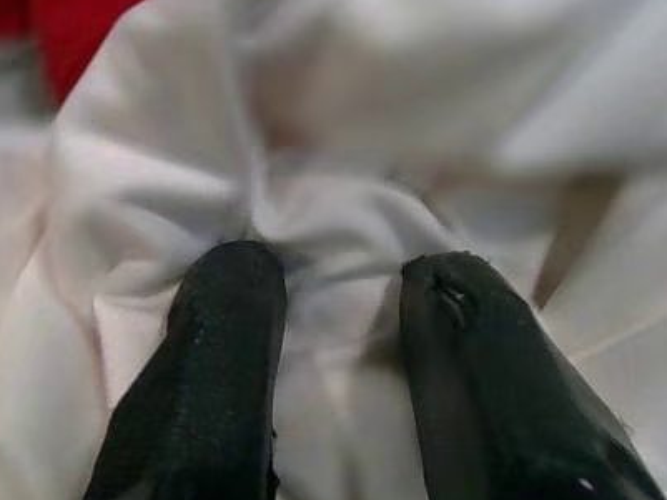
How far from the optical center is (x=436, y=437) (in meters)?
0.08

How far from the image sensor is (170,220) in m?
0.10

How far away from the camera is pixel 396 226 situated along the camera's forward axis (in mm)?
101

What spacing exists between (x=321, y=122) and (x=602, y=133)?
0.04m

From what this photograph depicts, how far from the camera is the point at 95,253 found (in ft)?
0.32

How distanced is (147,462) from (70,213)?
0.05 meters

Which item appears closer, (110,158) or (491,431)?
(491,431)

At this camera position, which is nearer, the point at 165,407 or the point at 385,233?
the point at 165,407

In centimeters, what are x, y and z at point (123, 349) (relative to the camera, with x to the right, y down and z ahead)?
(-2.8, 1.4, 9.0)

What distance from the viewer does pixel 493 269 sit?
89mm

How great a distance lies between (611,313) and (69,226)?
79 mm

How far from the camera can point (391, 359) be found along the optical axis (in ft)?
0.32

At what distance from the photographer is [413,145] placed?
0.10 m

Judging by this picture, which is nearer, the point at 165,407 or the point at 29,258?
the point at 165,407

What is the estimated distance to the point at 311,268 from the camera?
0.338 ft

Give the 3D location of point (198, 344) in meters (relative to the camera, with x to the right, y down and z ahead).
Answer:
(-0.015, 0.010, 0.072)

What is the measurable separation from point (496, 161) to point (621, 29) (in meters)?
0.02

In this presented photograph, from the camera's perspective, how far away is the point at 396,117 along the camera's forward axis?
0.10m

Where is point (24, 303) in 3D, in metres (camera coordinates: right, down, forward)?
(-0.045, 0.008, 0.095)

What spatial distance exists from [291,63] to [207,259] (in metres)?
0.03
